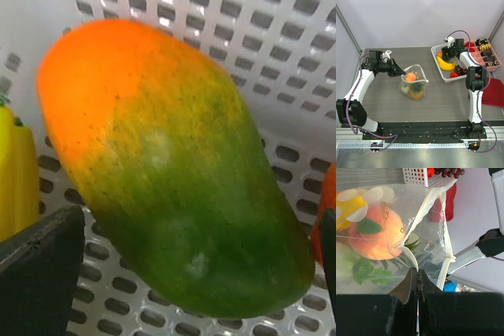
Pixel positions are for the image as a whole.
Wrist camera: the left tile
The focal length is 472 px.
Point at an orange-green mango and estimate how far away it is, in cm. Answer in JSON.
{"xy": [172, 178], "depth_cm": 14.0}
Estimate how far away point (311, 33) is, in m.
0.145
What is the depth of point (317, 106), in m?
0.186
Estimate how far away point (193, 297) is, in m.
0.151
